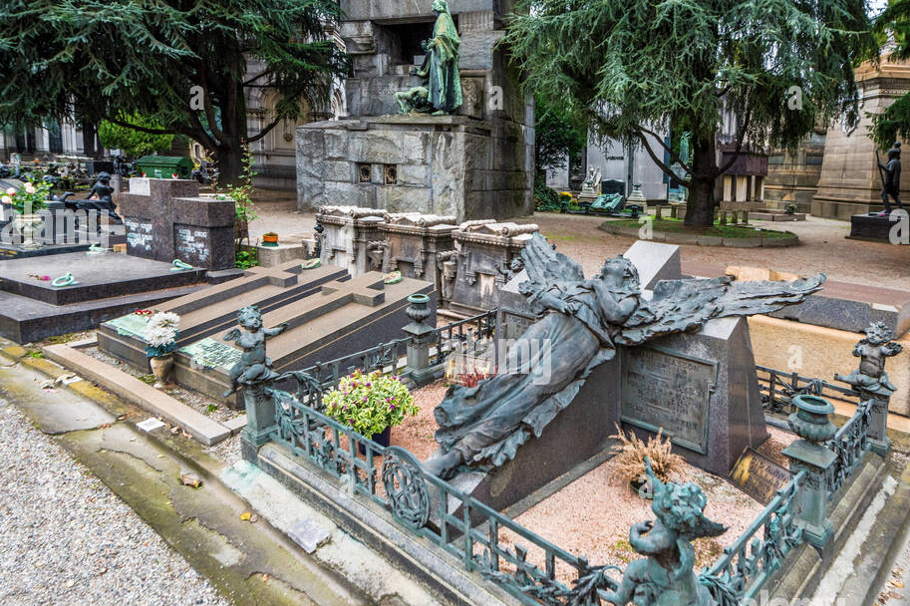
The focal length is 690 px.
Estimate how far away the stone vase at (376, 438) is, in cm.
613.3
